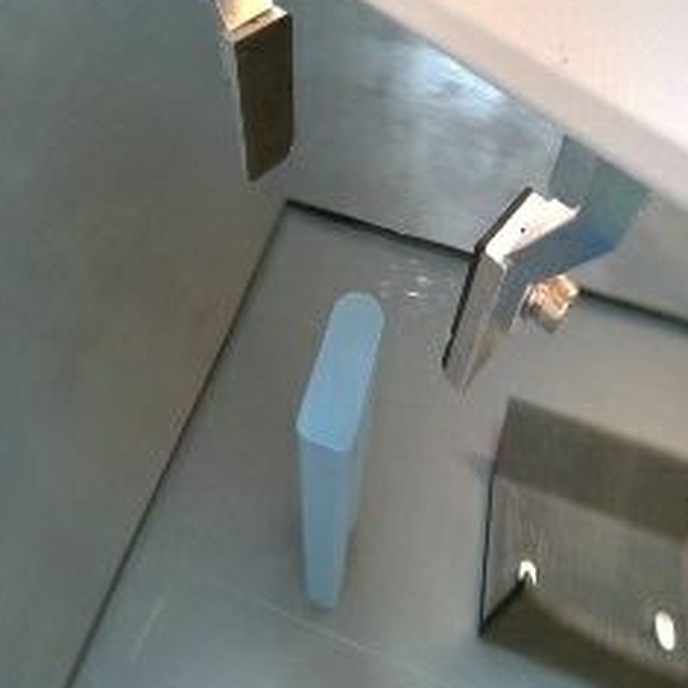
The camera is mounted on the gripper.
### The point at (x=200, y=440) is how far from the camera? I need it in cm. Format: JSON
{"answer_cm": 31.4}

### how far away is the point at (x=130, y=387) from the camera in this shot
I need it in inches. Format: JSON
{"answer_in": 11.2}

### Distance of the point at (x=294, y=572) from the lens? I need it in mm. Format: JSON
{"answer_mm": 278}

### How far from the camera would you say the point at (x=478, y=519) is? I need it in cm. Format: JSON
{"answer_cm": 29.9}

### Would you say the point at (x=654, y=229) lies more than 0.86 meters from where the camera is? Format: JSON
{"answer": false}

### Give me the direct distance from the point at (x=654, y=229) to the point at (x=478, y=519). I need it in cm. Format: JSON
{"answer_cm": 23.3}

